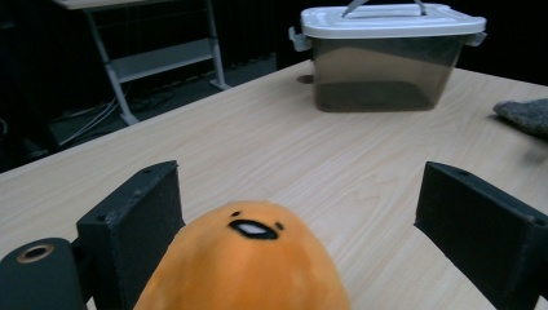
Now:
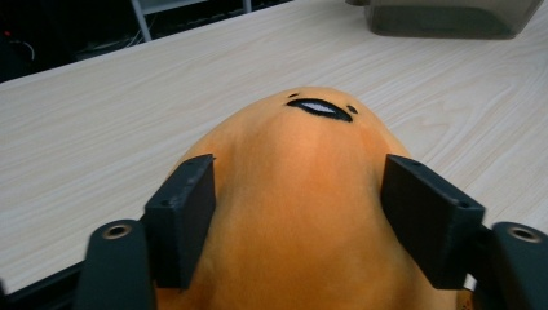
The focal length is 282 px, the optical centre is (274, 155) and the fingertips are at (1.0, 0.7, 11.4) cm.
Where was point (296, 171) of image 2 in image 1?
[229, 293]
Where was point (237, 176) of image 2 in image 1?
[185, 287]
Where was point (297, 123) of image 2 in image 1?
[233, 247]
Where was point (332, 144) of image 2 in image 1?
[259, 264]
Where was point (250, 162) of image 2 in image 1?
[196, 279]
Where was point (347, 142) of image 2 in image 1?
[271, 260]
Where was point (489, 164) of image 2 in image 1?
[411, 232]
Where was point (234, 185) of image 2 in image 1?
[182, 296]
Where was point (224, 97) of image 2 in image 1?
[187, 184]
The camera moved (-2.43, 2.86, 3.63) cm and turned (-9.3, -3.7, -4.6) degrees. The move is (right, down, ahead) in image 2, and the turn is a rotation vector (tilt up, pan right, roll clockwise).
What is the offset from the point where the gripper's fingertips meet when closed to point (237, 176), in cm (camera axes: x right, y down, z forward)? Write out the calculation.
Same point in image 1: (185, 287)
Lens distortion: small
Without the rotation = (185, 287) rotated by (9.3, 3.7, 4.6) degrees = (201, 227)
Parallax in y = 227 - 176 = 51 px
Pixels from centre = 227 - 155 = 72 px
Depth = (focal length * move down - pixels from centre * move ahead) / parallax = (282 * 2.86 - 72 * 3.63) / 51 = (806.52 - 261.36) / 51 = 545.16 / 51 = 10.7 cm
Right of the camera = (x - centre x) * depth / focal length = (237 - 274) * 10.7 / 282 = -1.4 cm
Down from the camera = (y - centre y) * depth / focal length = (176 - 155) * 10.7 / 282 = 0.8 cm
From the fingertips = (right, down, depth) - fingertips = (-1.4, 0.8, 10.7) - (1.0, 0.7, 11.4) = (-2.4, 0.1, -0.7) cm
Would closing now pinch that exact spot? maybe
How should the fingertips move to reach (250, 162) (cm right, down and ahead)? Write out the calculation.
Same point in image 1: (196, 279)
Lens distortion: small
Without the rotation = (196, 279) rotated by (9.3, 3.7, 4.6) degrees = (212, 221)
Parallax in y = 221 - 162 = 59 px
Pixels from centre = 221 - 155 = 66 px
Depth = (focal length * move down - pixels from centre * move ahead) / parallax = (282 * 2.86 - 66 * 3.63) / 59 = (806.52 - 239.58) / 59 = 566.94 / 59 = 9.6 cm
Right of the camera = (x - centre x) * depth / focal length = (250 - 274) * 9.6 / 282 = -0.8 cm
Down from the camera = (y - centre y) * depth / focal length = (162 - 155) * 9.6 / 282 = 0.2 cm
From the fingertips = (right, down, depth) - fingertips = (-0.8, 0.2, 9.6) - (1.0, 0.7, 11.4) = (-1.8, -0.5, -1.8) cm
Would closing now pinch that exact spot? maybe
